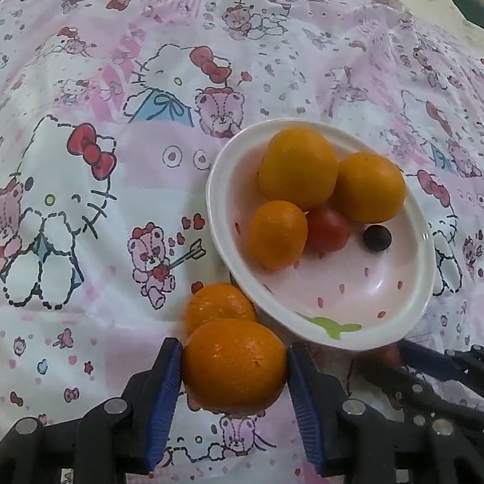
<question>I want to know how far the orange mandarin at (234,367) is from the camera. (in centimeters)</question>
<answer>10.4</answer>
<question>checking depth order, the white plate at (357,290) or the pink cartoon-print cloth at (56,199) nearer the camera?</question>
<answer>pink cartoon-print cloth</answer>
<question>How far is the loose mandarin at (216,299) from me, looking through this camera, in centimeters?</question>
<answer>16.8</answer>
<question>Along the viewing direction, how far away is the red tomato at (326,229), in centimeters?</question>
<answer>20.7</answer>
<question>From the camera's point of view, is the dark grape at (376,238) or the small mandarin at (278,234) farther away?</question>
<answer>dark grape</answer>
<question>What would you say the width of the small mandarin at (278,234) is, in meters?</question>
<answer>0.040</answer>
